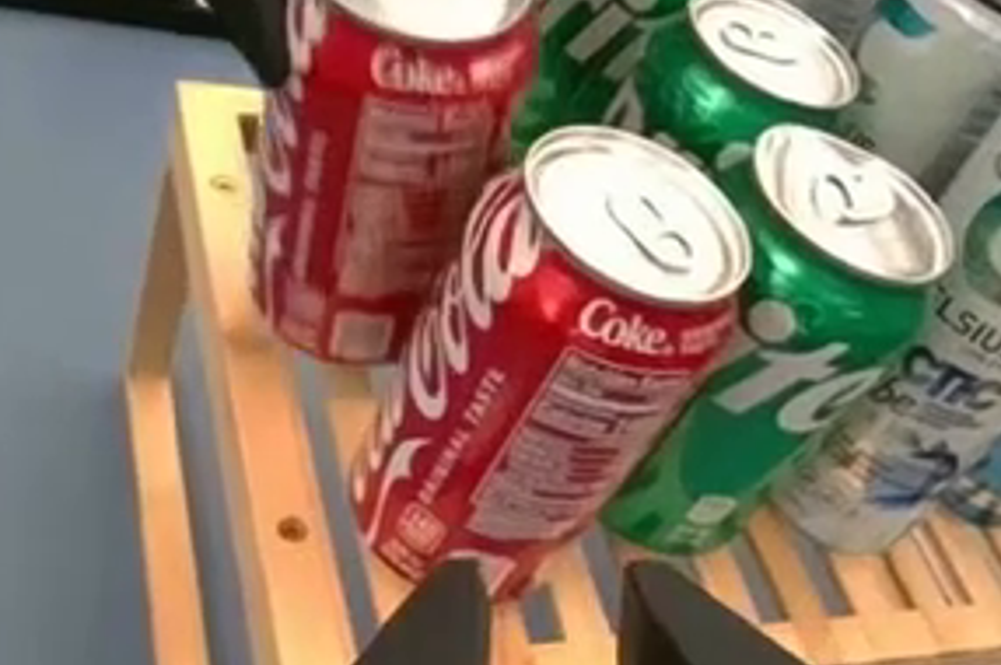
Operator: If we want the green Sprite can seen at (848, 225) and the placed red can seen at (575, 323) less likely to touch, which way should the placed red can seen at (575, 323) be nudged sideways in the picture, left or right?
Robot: left
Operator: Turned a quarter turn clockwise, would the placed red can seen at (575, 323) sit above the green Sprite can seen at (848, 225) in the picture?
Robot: yes
